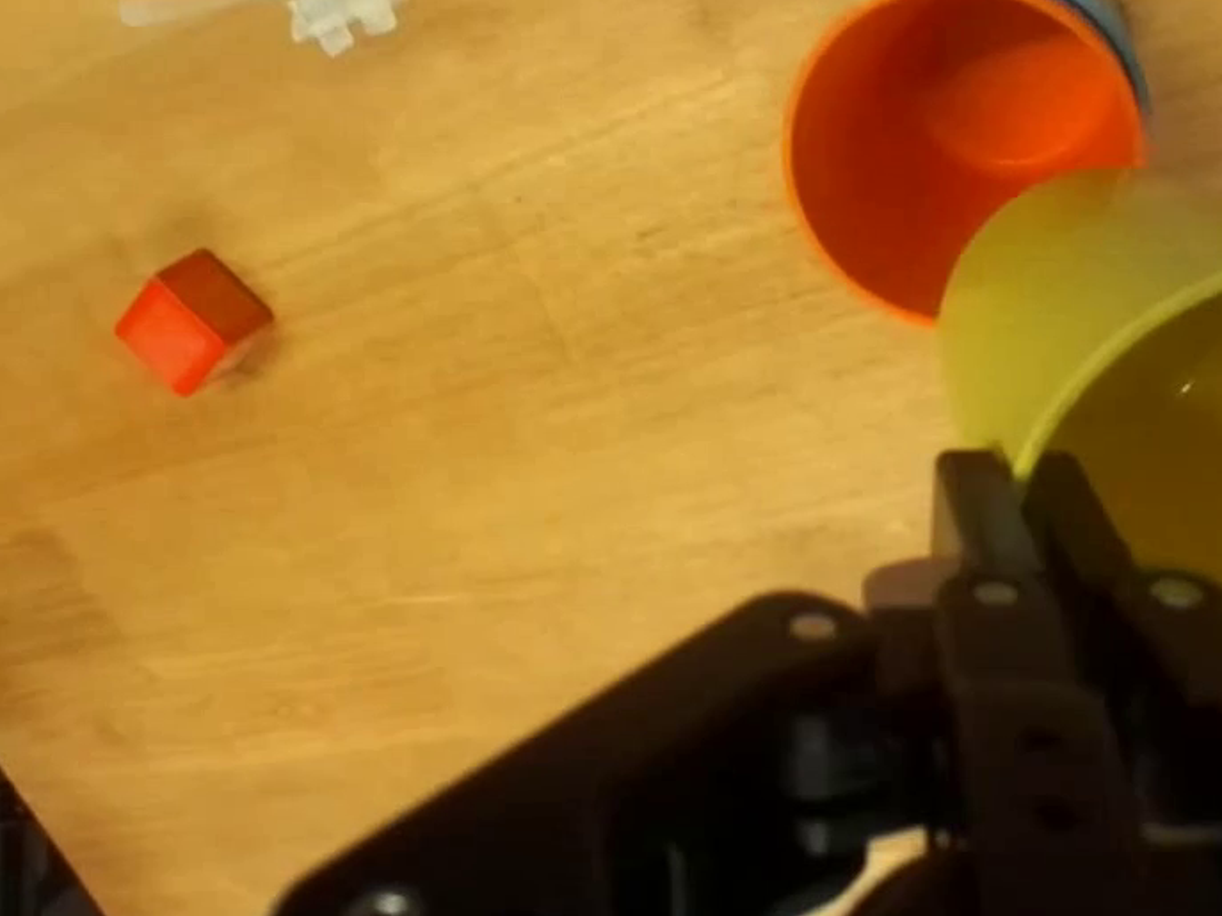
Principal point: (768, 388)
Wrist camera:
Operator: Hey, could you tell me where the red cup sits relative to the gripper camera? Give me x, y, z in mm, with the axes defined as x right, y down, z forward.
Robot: [54, -82, 359]
